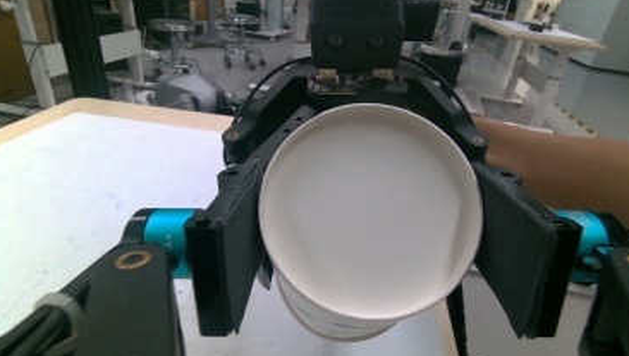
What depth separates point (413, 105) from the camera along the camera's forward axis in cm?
19.3

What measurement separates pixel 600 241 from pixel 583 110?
12.722 feet

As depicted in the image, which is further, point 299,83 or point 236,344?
point 236,344

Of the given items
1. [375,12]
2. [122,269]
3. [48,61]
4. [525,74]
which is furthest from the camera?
[525,74]

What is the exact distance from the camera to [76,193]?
0.391 meters

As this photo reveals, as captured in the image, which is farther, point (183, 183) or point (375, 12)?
point (183, 183)

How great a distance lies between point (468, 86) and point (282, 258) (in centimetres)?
372.7

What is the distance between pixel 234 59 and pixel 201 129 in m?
3.206

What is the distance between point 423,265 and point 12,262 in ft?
1.125

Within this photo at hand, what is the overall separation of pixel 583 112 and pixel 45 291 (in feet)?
12.598

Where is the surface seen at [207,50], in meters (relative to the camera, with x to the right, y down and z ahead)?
(-1.045, -1.244, 3.721)

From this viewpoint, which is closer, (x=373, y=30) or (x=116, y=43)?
(x=373, y=30)

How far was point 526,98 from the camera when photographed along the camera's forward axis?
10.602 feet

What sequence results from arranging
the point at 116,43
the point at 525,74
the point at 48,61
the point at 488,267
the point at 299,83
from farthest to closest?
the point at 525,74 > the point at 116,43 > the point at 48,61 > the point at 299,83 > the point at 488,267

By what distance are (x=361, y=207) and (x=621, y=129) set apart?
363.9 centimetres

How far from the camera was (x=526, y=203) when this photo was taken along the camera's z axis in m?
0.072

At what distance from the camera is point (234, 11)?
4.028 meters

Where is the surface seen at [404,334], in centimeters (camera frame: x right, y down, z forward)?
(6.7, 11.6, 27.0)

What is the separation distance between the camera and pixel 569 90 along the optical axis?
12.449 feet

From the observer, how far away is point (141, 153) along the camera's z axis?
479 millimetres

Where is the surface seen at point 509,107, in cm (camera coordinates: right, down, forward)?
(166.3, -60.1, 310.0)

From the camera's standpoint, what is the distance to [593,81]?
4241 mm

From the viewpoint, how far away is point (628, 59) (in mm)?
4351
